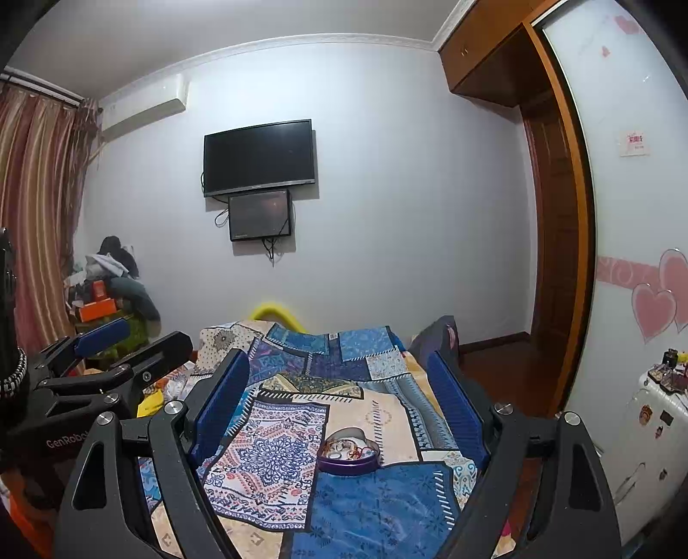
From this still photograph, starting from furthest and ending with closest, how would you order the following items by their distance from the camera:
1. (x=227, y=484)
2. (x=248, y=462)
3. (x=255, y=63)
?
(x=255, y=63) → (x=248, y=462) → (x=227, y=484)

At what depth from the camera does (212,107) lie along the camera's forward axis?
1440mm

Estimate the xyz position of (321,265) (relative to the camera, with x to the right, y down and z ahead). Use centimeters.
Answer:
(-8.4, -12.2, 167.9)

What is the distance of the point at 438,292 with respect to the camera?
175.6 cm

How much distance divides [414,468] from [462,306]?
168.0cm

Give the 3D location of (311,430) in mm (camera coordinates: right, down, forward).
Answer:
(-47, 284, 462)

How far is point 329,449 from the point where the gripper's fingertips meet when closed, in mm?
357

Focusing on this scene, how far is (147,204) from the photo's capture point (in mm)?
1530

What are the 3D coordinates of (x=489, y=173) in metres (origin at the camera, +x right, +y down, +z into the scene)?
(1.161, -0.834, 1.621)

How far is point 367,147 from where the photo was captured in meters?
1.56

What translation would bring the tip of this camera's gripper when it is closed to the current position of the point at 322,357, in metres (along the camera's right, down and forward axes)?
(-0.047, 0.235, 0.833)

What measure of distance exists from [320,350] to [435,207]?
1235 millimetres

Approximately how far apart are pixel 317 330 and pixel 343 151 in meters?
1.19

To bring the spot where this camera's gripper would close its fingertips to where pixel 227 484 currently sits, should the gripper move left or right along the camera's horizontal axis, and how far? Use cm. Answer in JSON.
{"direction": "left", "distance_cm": 15.9}

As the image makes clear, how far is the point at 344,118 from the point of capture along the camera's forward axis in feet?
4.97

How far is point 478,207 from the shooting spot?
1663 millimetres

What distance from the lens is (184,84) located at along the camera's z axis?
4.331ft

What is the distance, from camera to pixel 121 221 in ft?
5.02

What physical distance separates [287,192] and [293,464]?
1455 mm

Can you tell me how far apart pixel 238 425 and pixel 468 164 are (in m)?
2.00

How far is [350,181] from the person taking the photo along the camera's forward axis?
159.5cm

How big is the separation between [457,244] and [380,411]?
1.51m

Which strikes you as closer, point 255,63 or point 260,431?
point 260,431

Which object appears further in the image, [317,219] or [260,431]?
[317,219]

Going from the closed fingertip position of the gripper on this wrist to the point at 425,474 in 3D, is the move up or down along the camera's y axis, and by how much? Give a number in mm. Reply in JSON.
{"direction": "down", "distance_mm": 245}

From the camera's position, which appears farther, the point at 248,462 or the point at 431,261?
the point at 431,261

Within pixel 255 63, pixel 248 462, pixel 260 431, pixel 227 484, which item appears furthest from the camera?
pixel 255 63
